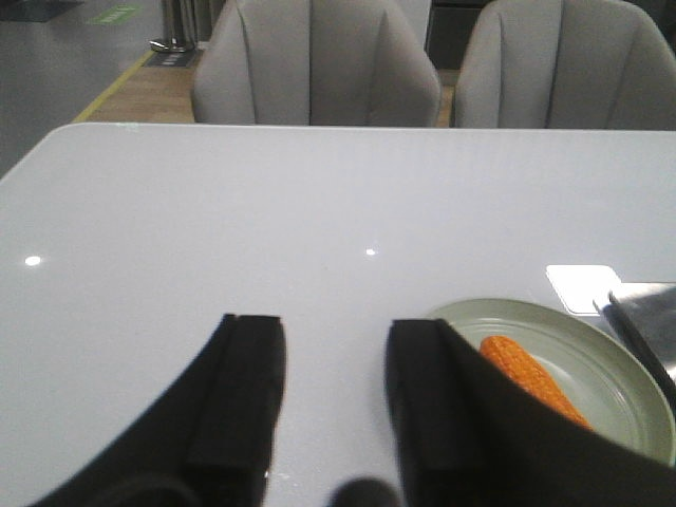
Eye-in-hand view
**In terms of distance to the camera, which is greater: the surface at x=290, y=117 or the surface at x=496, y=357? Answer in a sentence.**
It's the surface at x=290, y=117.

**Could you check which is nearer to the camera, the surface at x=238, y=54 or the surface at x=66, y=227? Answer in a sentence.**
The nearer one is the surface at x=66, y=227.

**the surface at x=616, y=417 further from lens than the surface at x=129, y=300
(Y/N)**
N

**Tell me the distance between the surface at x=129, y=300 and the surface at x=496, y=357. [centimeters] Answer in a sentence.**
My estimate is 33.1 cm.

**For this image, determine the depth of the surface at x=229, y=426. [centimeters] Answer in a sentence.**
It's roughly 7.7 cm from the lens.

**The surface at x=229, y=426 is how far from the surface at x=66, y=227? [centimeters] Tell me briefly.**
58.4 cm or so.

